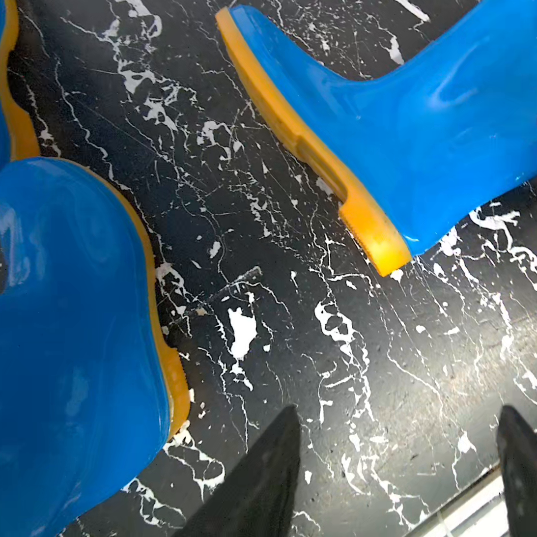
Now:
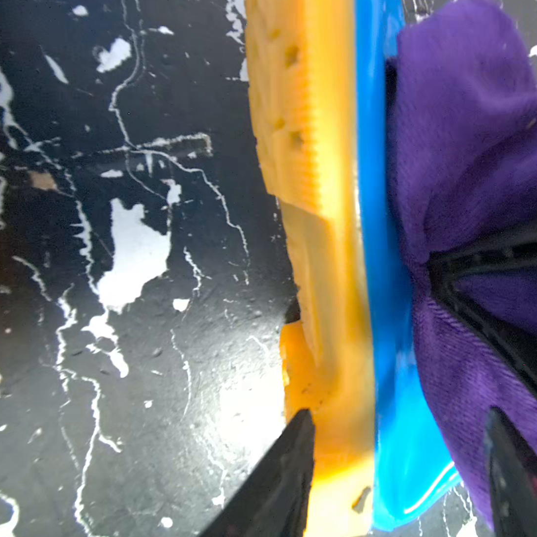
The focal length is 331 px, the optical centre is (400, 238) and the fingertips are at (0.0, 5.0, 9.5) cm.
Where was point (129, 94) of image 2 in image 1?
[223, 262]
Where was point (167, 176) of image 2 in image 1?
[246, 290]
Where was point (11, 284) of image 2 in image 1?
[199, 360]
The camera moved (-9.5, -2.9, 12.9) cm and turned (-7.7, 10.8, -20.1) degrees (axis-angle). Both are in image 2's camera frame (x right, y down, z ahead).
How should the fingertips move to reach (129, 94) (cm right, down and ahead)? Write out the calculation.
Same point in image 1: (223, 262)
Lens distortion: small, but non-square pixels can throw off triangulation
Estimated depth: about 13.1 cm
Right of the camera: about -10.8 cm
Down from the camera: about -5.4 cm
Offset = (right, down, depth) - fingertips = (-10.8, -5.4, 13.1) - (0.0, 5.0, 9.5) = (-10.8, -10.4, 3.6) cm
Between the fingers? no
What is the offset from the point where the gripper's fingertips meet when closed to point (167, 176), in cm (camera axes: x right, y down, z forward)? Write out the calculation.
Same point in image 1: (246, 290)
Lens distortion: small
Corrected for the turn = (246, 290) rotated by (7.7, -10.8, 20.1) degrees = (161, 175)
Disparity in x = 161 - 167 = -6 px, too small to triangulate
Estimated depth: about 13.6 cm
Right of the camera = (x - centre x) * depth / focal length = (167 - 400) * 13.6 / 331 = -9.6 cm
Down from the camera = (y - centre y) * depth / focal length = (176 - 238) * 13.6 / 331 = -2.5 cm
Offset = (right, down, depth) - fingertips = (-9.6, -2.5, 13.6) - (0.0, 5.0, 9.5) = (-9.6, -7.5, 4.1) cm
Between the fingers? no
